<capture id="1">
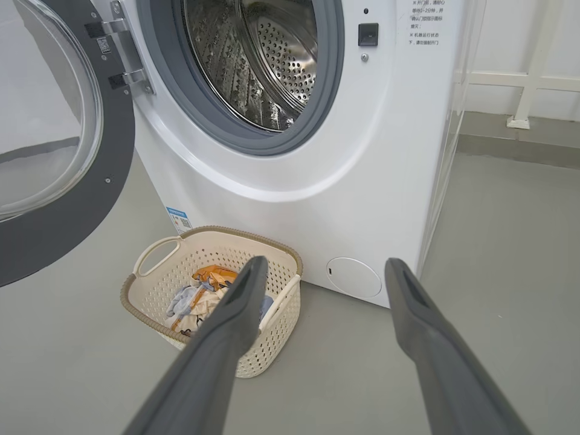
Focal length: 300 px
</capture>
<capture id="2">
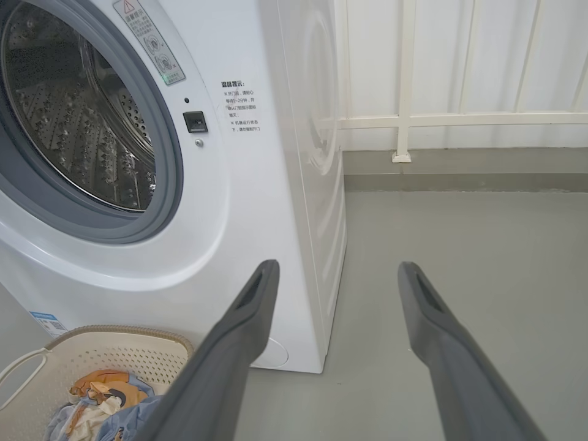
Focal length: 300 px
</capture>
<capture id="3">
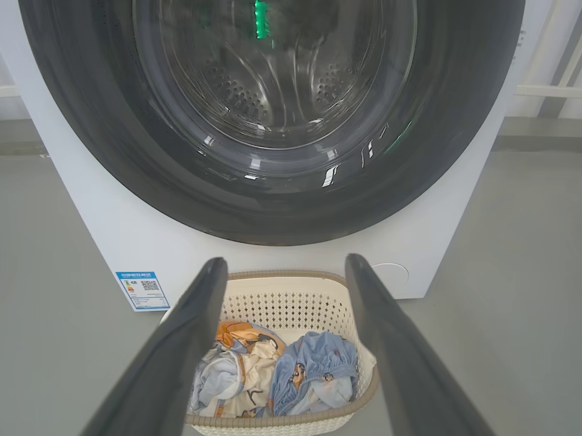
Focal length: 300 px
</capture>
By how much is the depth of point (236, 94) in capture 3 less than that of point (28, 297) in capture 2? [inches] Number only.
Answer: 8.3
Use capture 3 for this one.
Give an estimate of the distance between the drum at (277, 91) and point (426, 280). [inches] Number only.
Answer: 17.1
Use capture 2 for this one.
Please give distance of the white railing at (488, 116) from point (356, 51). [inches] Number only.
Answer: 19.9
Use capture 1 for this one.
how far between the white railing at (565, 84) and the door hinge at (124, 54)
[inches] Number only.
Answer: 46.0
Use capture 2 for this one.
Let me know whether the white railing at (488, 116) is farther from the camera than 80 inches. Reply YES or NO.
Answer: NO
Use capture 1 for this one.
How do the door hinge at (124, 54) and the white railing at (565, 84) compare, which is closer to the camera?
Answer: door hinge
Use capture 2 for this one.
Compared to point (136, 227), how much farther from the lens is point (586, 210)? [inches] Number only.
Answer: 15.2
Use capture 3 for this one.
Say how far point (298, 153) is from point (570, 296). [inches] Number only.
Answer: 27.1
